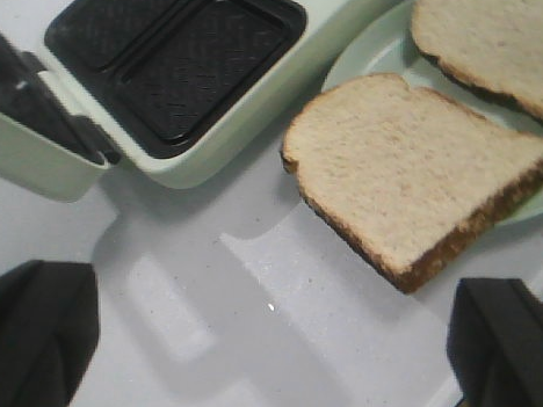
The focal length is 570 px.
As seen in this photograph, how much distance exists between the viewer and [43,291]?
0.096 m

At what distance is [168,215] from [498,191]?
0.228m

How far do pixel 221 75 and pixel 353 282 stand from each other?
160mm

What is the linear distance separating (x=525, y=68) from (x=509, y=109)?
0.082ft

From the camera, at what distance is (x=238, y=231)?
1.236ft

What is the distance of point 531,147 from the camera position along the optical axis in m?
0.290

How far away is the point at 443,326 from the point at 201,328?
0.145m

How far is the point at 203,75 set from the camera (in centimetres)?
38.5

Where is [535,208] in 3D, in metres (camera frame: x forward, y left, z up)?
(0.289, -0.134, -0.002)

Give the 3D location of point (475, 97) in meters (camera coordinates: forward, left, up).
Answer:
(0.344, -0.124, 0.064)

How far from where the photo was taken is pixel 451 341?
0.107 m

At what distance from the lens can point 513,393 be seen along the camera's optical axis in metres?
0.082

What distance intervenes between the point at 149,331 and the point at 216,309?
50mm

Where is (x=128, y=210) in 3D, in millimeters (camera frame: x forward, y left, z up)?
(433, 108, -5)

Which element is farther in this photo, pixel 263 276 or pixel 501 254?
pixel 263 276

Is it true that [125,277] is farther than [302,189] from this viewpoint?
Yes

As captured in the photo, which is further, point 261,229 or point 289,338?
point 261,229

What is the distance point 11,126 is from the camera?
27.3 cm

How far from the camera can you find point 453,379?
0.914 feet

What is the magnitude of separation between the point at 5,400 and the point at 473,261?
0.268m

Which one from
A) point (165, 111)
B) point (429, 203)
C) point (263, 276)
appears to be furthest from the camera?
point (165, 111)

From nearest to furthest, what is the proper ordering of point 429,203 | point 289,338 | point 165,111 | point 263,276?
point 429,203 → point 289,338 → point 263,276 → point 165,111

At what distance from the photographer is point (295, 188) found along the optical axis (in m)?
0.375
